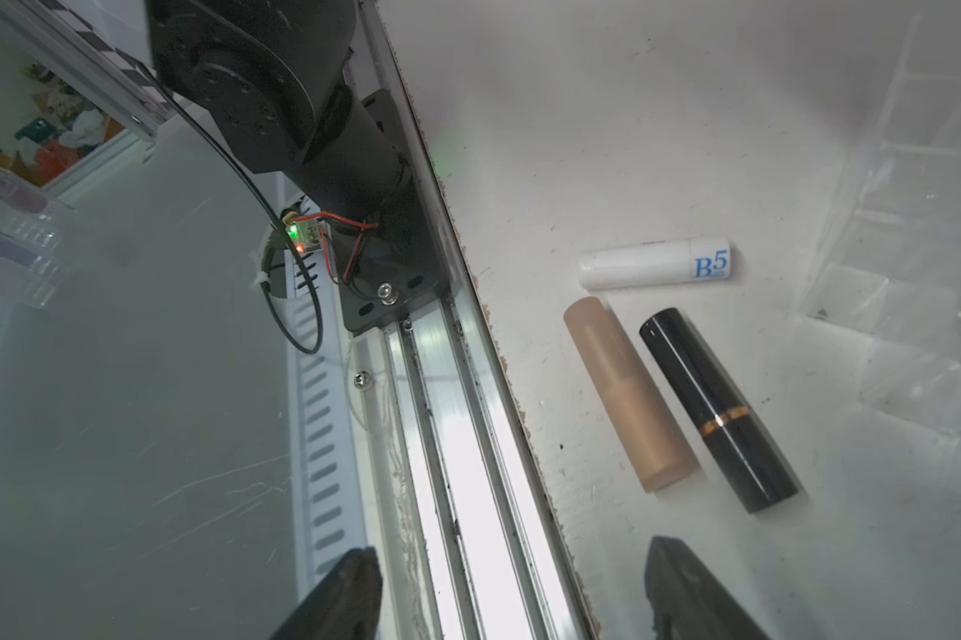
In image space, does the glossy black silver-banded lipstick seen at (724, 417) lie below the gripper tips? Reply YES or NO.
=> NO
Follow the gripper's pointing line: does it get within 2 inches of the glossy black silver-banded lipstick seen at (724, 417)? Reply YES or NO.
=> NO
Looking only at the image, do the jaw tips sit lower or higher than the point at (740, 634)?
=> higher
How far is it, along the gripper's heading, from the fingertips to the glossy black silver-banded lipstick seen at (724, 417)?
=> 0.068 metres
